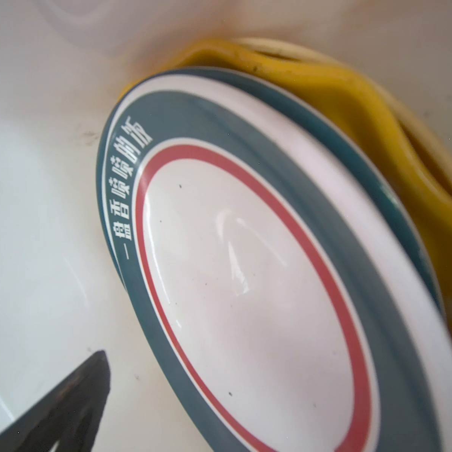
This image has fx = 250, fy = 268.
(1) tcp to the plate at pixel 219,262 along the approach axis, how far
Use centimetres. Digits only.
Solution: 2.9
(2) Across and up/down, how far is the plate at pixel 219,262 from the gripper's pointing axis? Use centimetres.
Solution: left: 0.4, then up: 2.3
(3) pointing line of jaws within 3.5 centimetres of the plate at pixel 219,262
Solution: yes
